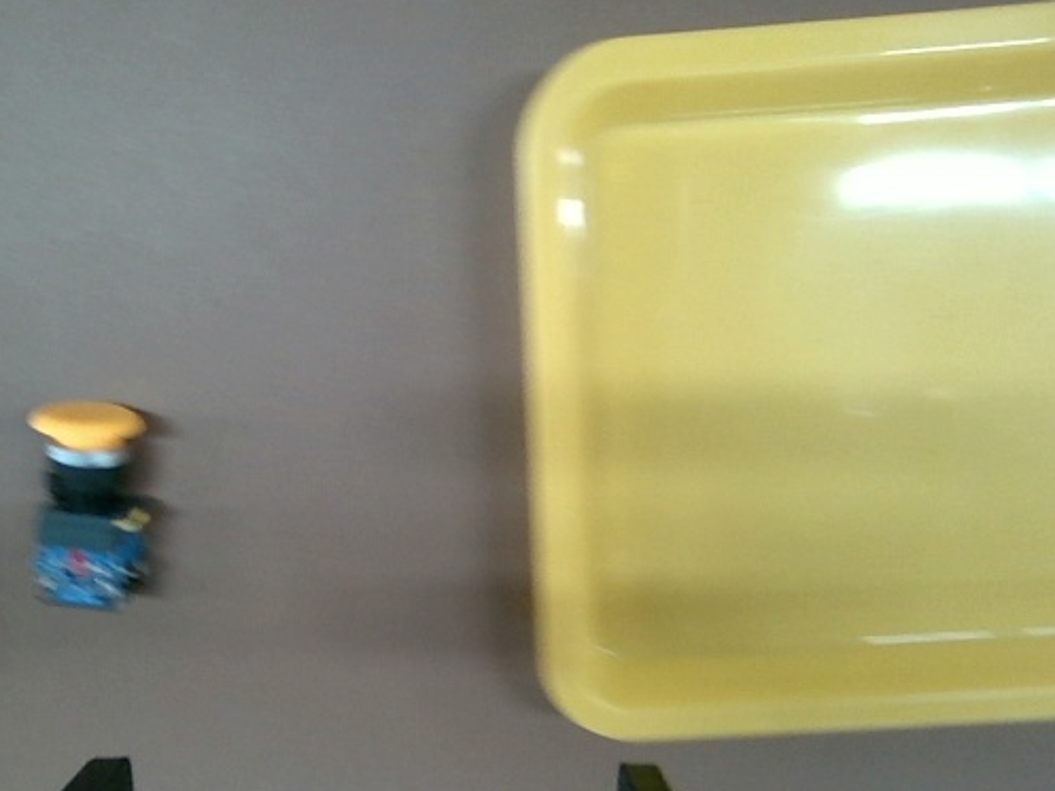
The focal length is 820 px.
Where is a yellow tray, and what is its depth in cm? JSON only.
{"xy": [814, 376], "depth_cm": 32.6}
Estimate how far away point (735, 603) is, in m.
0.35
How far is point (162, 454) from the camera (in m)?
0.34
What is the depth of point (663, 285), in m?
0.32
